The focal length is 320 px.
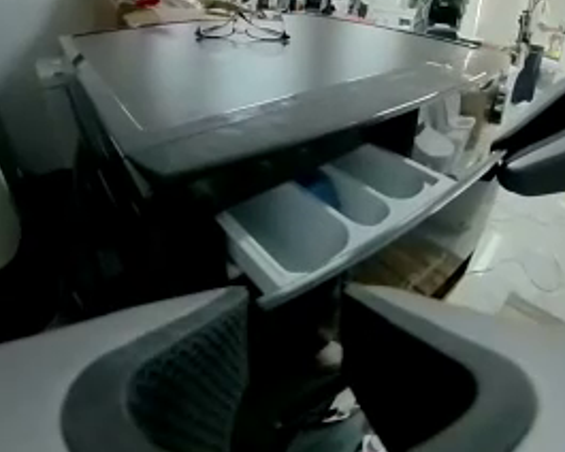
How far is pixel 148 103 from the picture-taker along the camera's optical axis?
0.686 ft

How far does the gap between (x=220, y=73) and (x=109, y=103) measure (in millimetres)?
109

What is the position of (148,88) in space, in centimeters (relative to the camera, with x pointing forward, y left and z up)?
(23.4, 11.3, 10.8)

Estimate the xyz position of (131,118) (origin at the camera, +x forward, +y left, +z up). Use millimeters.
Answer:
(188, 99, 66)

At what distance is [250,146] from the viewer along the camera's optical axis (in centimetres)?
16.8

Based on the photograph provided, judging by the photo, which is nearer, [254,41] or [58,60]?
[254,41]

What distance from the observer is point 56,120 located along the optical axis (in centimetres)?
84.6

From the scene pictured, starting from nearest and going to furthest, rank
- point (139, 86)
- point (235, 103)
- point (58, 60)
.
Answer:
point (235, 103) < point (139, 86) < point (58, 60)

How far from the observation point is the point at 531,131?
0.18 m

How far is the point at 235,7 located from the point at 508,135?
1.35m

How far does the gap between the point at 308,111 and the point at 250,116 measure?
0.04 metres

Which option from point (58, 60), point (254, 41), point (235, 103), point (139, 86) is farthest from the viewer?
point (58, 60)

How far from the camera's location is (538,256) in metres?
1.60

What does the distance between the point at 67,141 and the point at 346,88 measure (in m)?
0.98

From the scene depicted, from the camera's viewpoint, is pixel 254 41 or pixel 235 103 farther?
pixel 254 41

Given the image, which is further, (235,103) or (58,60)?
(58,60)

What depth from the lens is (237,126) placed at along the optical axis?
0.18 metres

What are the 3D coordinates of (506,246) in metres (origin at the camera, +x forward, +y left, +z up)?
(1.681, -1.293, -0.181)

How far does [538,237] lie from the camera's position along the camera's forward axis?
171.6cm

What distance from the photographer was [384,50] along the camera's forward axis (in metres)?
0.37

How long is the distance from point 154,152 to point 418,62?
32.0 centimetres

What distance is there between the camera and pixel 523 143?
19.0cm

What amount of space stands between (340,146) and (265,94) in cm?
7.6
